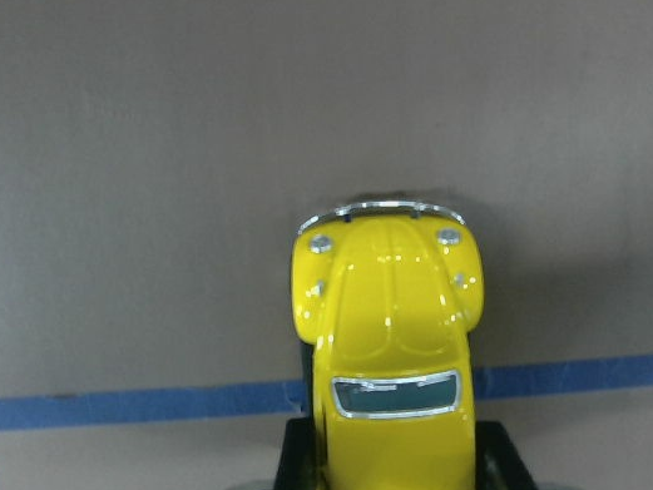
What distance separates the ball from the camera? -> no ball in this image
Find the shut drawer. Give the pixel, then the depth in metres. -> no shut drawer in this image
